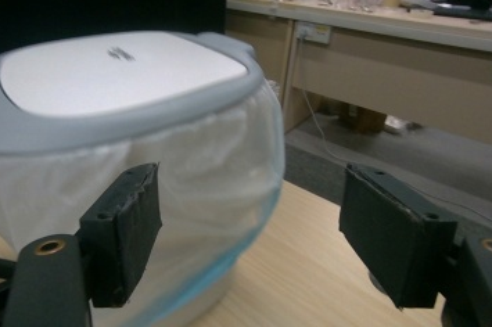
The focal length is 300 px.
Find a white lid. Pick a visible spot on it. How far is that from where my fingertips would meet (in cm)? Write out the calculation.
Where the fingertips would meet: pixel (246, 184), depth ≈ 11.2 cm
White lid: pixel (103, 74), depth ≈ 20.2 cm
Ahead = object depth - fingertip depth = 20.2 - 11.2 = 9.0 cm
Right of the fingertips ≈ -8.9 cm
Down from the fingertips ≈ -6.7 cm
Distance = sqrt(ahead^2 + right^2 + down^2) = sqrt(9.0^2 + (-8.9)^2 + (-6.7)^2) = 14.3 cm
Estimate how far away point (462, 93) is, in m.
1.212
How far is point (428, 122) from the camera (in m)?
1.345
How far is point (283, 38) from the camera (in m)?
1.562
